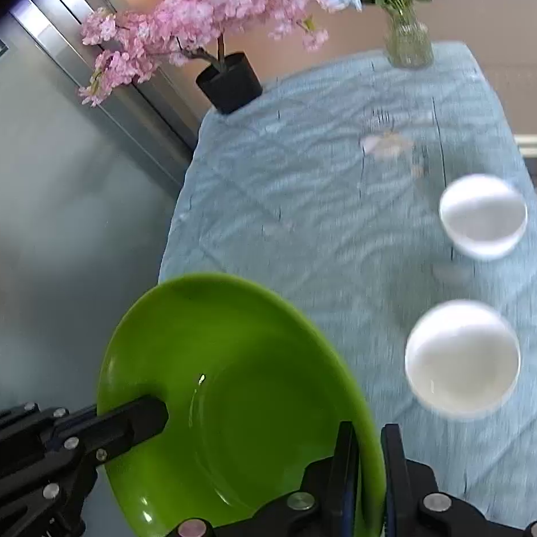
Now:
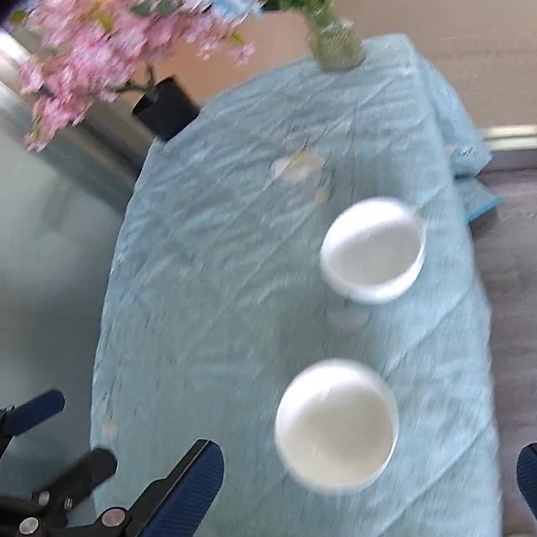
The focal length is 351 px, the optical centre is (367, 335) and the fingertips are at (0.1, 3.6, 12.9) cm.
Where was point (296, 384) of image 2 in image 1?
[425, 322]
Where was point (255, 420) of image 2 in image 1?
[363, 366]
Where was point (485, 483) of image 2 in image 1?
out of view
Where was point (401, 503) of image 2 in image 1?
[509, 434]
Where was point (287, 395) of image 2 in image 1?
[415, 333]
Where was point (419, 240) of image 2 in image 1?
[524, 210]
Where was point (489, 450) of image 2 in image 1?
out of view
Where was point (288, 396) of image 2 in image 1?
[417, 333]
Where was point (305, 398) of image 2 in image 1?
[435, 334]
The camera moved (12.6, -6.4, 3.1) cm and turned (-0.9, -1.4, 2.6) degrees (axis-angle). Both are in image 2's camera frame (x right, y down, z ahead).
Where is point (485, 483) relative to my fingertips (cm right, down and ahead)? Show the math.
In image 1: out of view, so can't triangulate
Estimated depth: about 27.6 cm
Right of the camera: about 10.4 cm
Down from the camera: about 13.0 cm
From the fingertips = (right, down, depth) - fingertips = (10.4, 13.0, 27.6) - (0.1, 3.6, 12.9) = (10.3, 9.4, 14.7) cm
Between the fingers? no
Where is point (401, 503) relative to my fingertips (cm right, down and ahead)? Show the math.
In image 1: (509, 434)
Lens distortion: too large to triangulate
Estimated depth: about 29.0 cm
Right of the camera: about 3.1 cm
Down from the camera: about 15.1 cm
From the fingertips = (right, down, depth) - fingertips = (3.1, 15.1, 29.0) - (0.1, 3.6, 12.9) = (3.0, 11.5, 16.1) cm
Between the fingers? no
